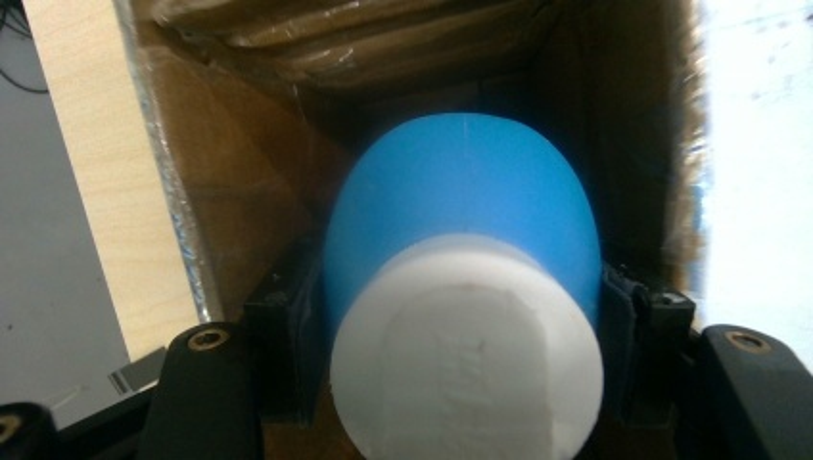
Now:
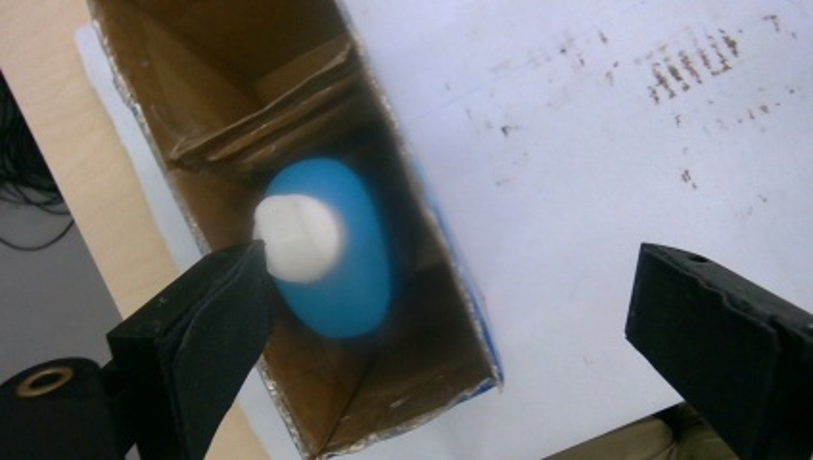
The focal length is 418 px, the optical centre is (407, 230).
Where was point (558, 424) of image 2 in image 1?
out of view
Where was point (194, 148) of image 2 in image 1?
[206, 9]
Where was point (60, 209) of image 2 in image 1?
hidden
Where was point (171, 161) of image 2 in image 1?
[153, 26]
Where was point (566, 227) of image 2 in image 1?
[710, 277]
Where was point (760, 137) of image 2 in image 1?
out of view
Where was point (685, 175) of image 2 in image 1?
out of view
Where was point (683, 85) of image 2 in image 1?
out of view
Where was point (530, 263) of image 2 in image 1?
hidden
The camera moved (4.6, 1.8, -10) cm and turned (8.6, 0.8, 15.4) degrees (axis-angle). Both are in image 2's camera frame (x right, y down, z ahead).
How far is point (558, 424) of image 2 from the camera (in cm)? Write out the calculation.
Same point in image 1: out of view, so can't triangulate
Depth ≈ 33.8 cm
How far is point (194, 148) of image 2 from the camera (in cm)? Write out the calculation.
Same point in image 1: (206, 9)
Lens distortion: small
Corrected for the turn = (206, 9) rotated by (-8.6, -0.8, -15.4) degrees = (169, 139)
Disparity in x = 169 − 194 = -25 px
Pixels from centre = 169 − 407 = -238 px
Depth = (focal length × move right − pixels from centre × move ahead) / disparity = (418 × 4.6 − (-238) × (-10)) / (-25) = (1922.8 − 2380) / (-25) = -457.2 / (-25) = 18.3 cm
